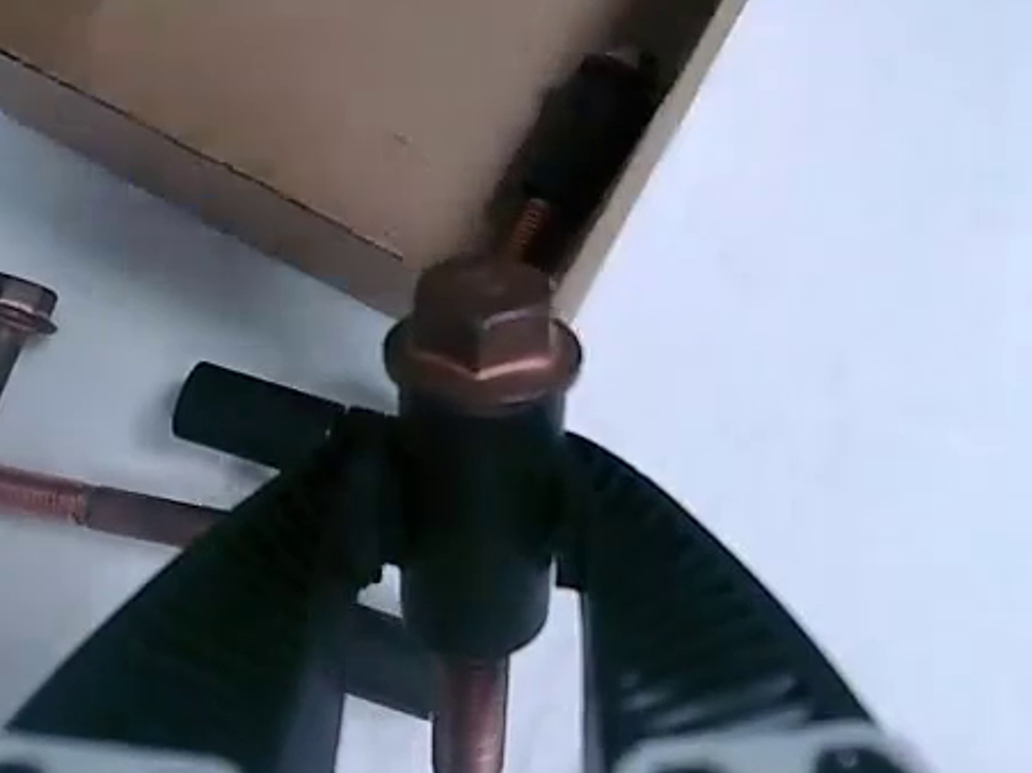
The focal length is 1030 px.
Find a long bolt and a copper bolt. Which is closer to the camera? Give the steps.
Long bolt: pixel (19, 307), depth ≈ 22.5 cm
Copper bolt: pixel (472, 691), depth ≈ 14.2 cm
Comparison: 14.2 < 22.5
Closer: copper bolt
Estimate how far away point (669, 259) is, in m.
0.255
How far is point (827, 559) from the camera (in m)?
0.234
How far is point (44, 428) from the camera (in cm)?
23.3
